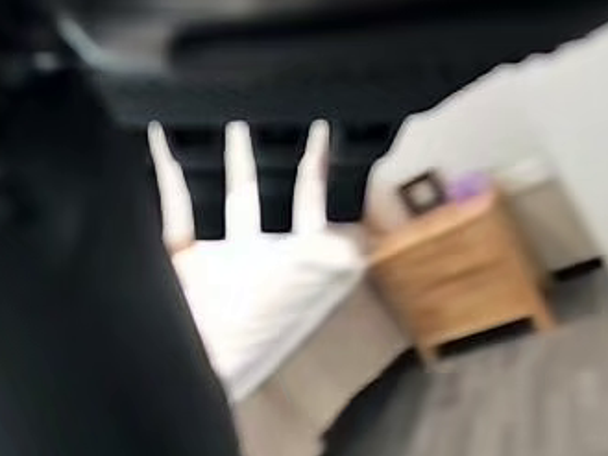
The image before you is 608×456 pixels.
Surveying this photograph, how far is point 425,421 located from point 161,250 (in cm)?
157.9

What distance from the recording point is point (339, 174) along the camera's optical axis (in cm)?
12.8

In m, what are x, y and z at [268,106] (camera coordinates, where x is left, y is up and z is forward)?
(0.005, 0.017, 0.082)

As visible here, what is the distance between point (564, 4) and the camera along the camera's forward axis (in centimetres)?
6.5

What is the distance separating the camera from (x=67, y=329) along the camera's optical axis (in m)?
0.075

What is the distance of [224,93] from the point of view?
77 millimetres

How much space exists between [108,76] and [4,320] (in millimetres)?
34

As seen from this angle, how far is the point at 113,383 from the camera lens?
0.079 meters

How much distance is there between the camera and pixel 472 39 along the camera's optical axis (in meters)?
0.069

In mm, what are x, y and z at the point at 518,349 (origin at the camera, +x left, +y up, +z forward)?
(-599, -345, 1628)

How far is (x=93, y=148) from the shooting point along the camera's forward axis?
0.246 ft

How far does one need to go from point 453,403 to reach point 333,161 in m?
1.559

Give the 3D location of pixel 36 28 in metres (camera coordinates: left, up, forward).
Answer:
(0.030, 0.022, 0.064)

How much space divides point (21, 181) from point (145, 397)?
3.5 centimetres

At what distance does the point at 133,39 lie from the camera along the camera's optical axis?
6.6cm

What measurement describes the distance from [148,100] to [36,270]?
0.089ft

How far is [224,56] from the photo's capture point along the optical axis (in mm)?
68
